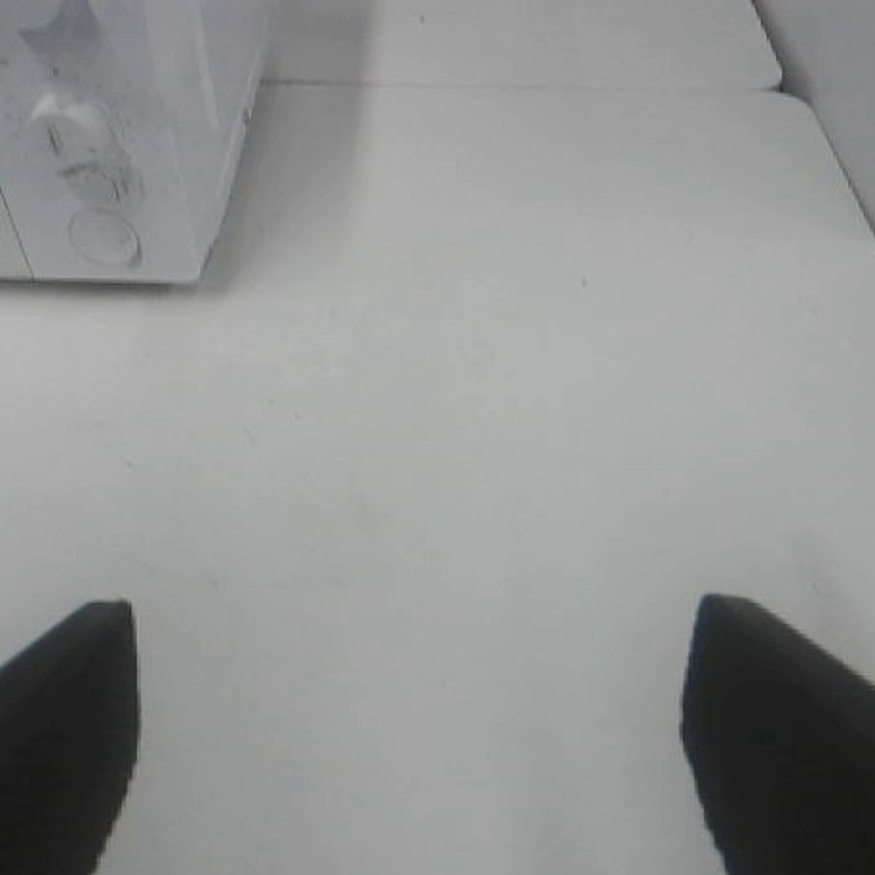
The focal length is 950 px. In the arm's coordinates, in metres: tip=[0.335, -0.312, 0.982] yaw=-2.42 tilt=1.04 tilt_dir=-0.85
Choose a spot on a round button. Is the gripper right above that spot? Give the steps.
Round button: pixel (103, 238)
Where the gripper would land: below the image
Error right in the image ~ -0.154 m
Error up in the image ~ 0.342 m
Image right, in the arm's axes = (cos(yaw), sin(yaw)) = (cos(-2.42), sin(-2.42)) = (-0.751, -0.661)
Image up, in the arm's axes = (-sin(yaw), cos(yaw)) = (0.661, -0.751)
Move = error right * image right + error up * image up = -0.154 * (-0.751, -0.661) + 0.342 * (0.661, -0.751) = (0.342, -0.155) m
New position = tip + move = (0.335, -0.312) + (0.342, -0.155) = (0.677, -0.467) m
Length of the move = sqrt(0.342**2 + (-0.155)**2) = 0.375 m
Lined up (within 0.02 m)? 0.375 >= 0.02, so no
